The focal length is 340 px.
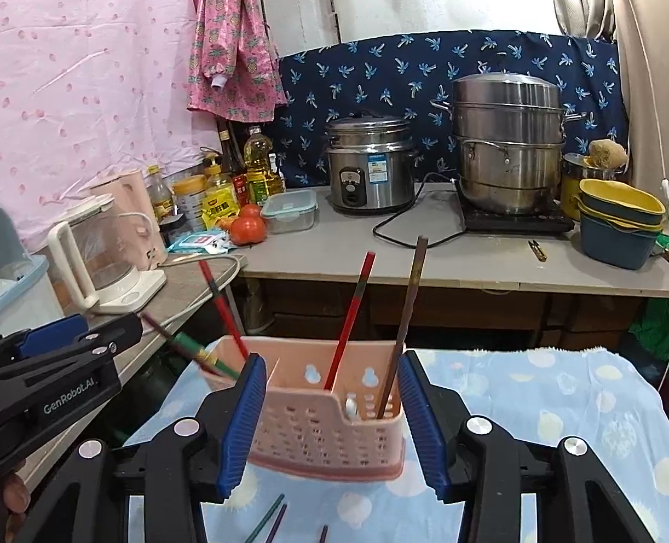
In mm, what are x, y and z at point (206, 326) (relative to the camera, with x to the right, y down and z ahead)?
(-313, 135, 784)

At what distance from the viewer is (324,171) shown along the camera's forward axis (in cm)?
123.7

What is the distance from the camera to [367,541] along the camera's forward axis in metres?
0.245

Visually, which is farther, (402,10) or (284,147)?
(284,147)

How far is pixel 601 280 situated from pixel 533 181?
27.0cm

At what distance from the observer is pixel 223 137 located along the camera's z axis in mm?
982

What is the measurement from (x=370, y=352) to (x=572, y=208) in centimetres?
79.3

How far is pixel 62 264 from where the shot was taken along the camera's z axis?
17.97 inches

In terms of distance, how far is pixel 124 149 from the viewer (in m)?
0.773

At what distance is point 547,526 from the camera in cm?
5.0

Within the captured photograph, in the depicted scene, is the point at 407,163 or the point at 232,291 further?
the point at 407,163

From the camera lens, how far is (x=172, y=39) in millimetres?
840

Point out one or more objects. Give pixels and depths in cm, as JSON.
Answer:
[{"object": "pink perforated utensil holder", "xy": [324, 425], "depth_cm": 27.2}, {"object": "blue patterned cloth", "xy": [547, 420], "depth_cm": 30.9}]

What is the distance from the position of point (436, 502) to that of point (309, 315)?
652 mm

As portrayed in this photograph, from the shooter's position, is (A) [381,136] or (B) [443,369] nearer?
(B) [443,369]

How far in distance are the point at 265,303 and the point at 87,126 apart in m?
0.692

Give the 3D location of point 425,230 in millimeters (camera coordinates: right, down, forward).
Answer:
(218, -99, 792)

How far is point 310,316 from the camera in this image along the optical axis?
88.9 cm
